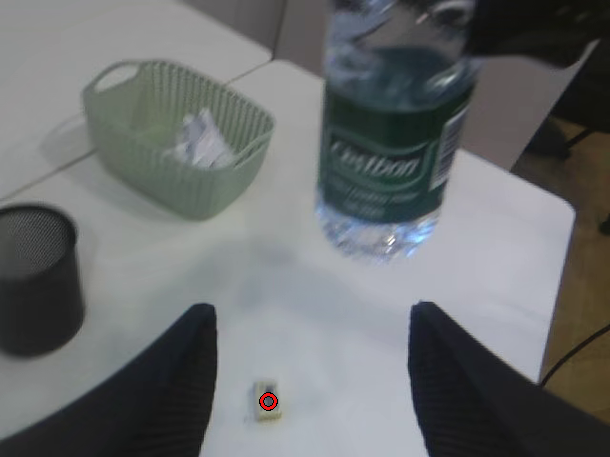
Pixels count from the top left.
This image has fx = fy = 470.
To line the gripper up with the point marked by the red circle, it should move 3.7 centimetres to the left and 23.6 centimetres down.
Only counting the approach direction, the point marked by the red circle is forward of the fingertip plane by 23.2 centimetres.
